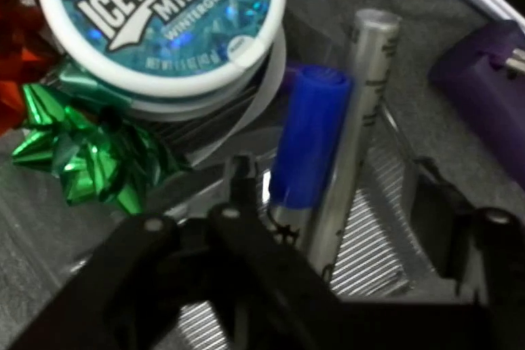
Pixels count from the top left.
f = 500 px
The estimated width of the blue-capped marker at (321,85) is 18 millimeters.
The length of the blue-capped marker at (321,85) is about 55 millimeters.
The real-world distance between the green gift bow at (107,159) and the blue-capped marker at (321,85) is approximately 71 millimeters.
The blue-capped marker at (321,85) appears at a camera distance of 148 millimeters.
